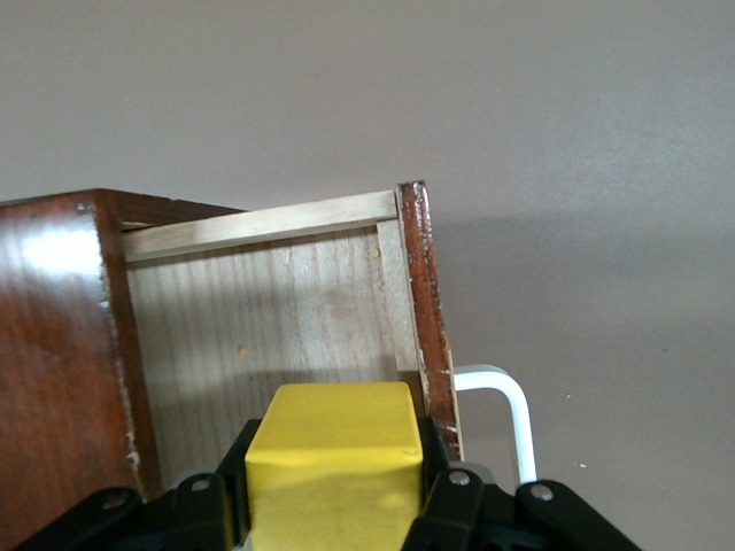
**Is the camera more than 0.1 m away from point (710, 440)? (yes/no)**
Yes

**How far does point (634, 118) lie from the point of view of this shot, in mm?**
It's 309 mm away.

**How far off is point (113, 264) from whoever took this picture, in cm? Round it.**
Approximately 15 cm.

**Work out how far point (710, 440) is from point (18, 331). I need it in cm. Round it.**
42 cm

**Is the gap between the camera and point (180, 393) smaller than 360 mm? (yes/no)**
Yes

